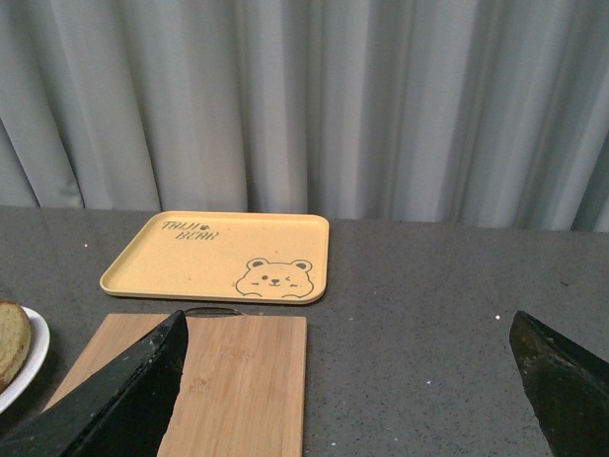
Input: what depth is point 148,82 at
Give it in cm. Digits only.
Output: 63.7
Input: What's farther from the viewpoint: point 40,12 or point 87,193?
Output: point 87,193
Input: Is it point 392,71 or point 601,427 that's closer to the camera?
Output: point 601,427
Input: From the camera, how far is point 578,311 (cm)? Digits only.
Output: 49.7
